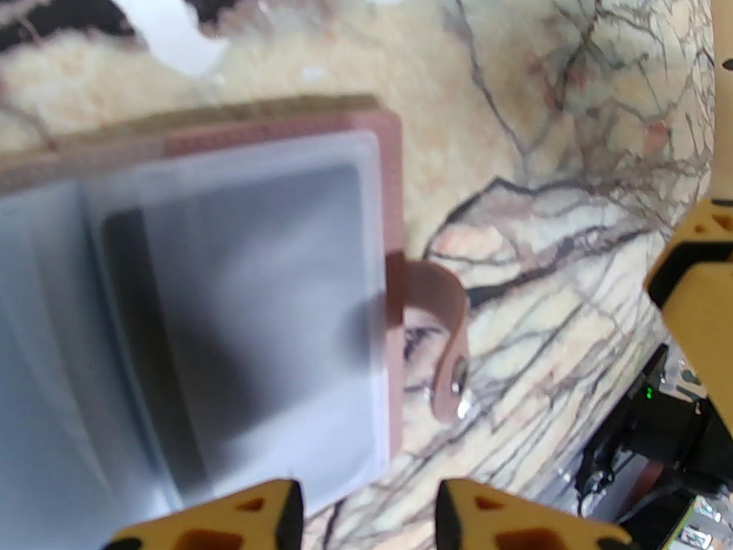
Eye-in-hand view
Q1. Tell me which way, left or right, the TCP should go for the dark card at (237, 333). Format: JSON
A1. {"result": "left"}

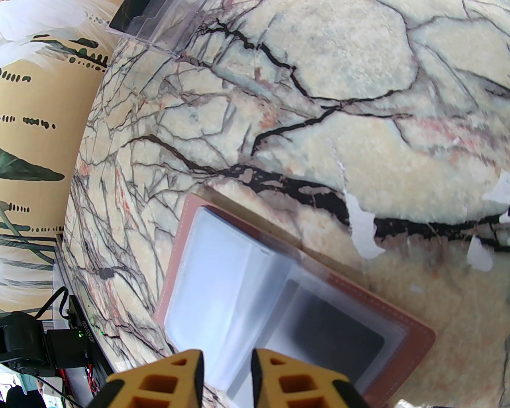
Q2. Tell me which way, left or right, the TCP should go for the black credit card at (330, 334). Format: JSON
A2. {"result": "right"}

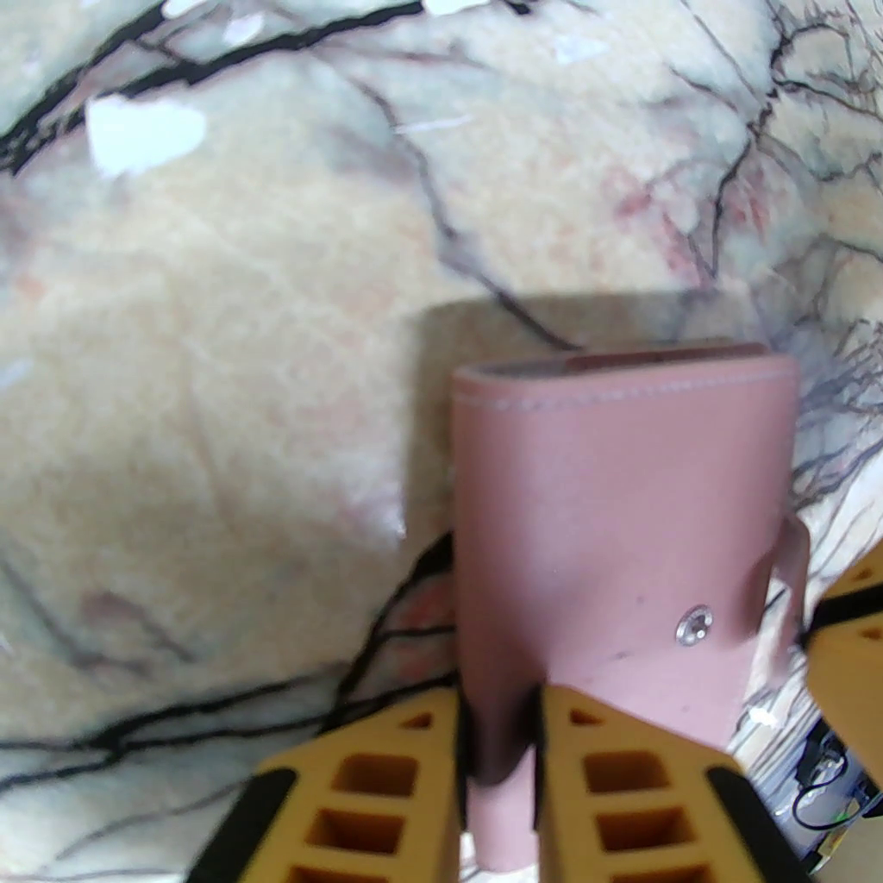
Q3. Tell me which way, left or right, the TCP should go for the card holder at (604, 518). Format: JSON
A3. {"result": "right"}

